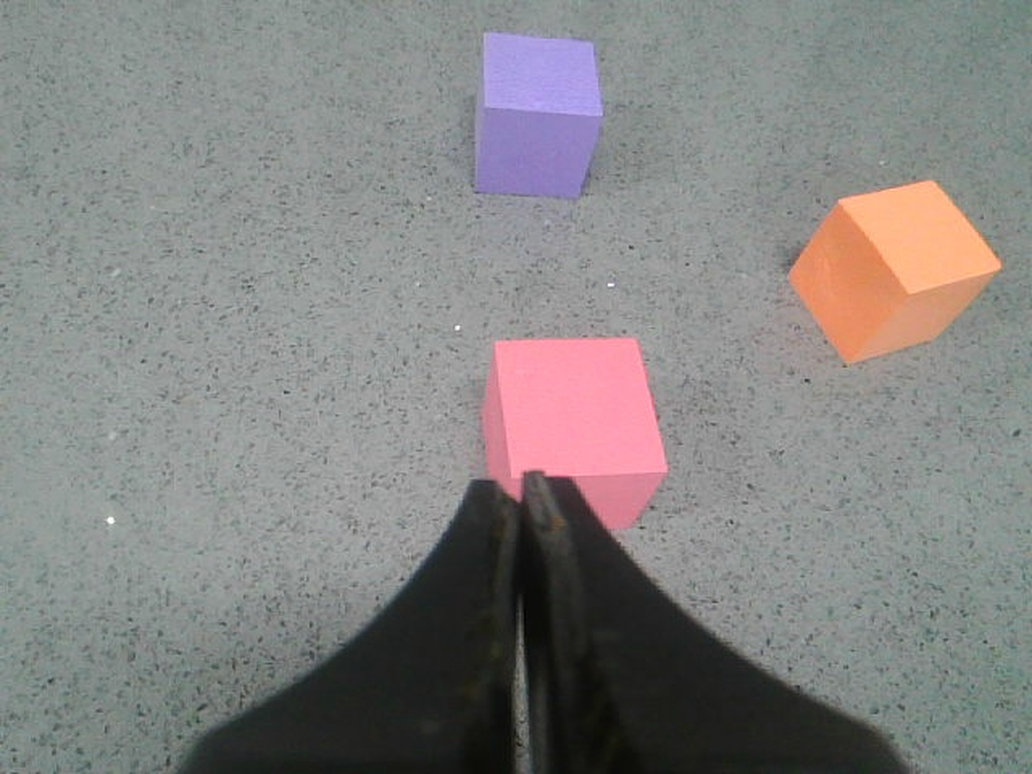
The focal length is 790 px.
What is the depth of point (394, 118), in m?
0.469
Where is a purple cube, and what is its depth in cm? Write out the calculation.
Position in the image: (539, 100)
Endpoints: (533, 194), (544, 40)
Apparent size = sqrt((544 - 533)^2 + (194 - 40)^2) = 154 px
True size ≈ 8.1 cm
Depth = focal length * true size / apparent size = 790 * 8.1 / 154 = 41.6 cm
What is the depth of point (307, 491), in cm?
33.6
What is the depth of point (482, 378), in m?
0.378
